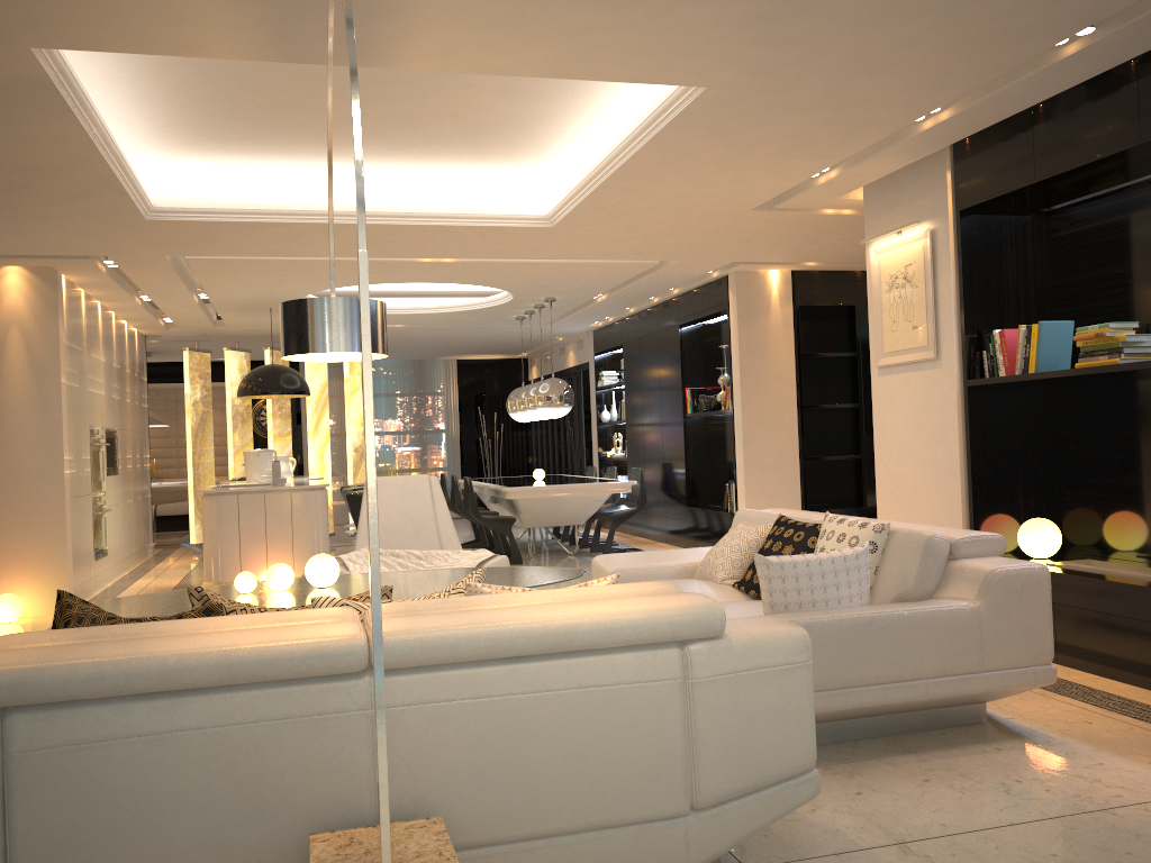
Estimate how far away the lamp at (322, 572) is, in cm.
425.5
